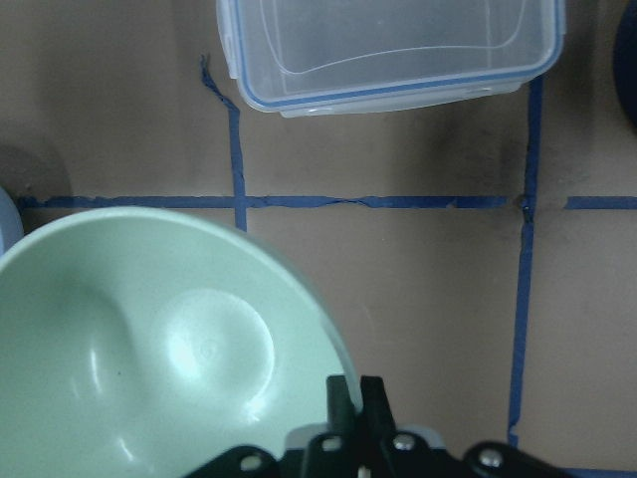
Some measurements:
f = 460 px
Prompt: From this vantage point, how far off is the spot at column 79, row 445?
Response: 18.1 cm

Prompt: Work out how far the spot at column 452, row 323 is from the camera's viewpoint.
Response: 38.9 cm

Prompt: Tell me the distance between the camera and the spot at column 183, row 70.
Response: 37.9 cm

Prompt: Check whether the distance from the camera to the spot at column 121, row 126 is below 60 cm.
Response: yes

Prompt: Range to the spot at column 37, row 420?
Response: 17.1 cm

